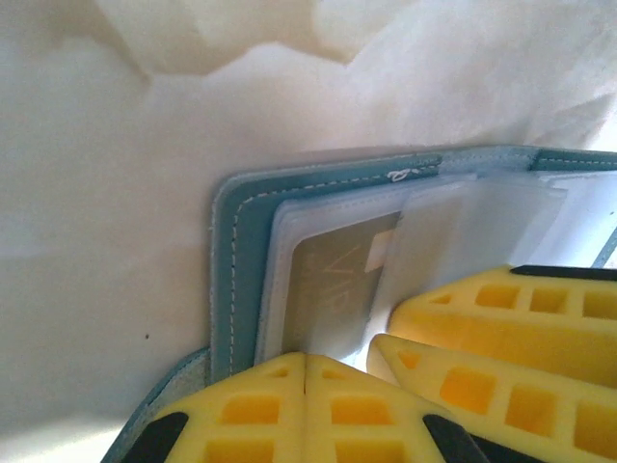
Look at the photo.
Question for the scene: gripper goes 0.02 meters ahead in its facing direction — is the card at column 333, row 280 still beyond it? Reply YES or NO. NO
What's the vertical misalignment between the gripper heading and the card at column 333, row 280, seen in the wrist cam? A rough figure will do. 0.02 meters up
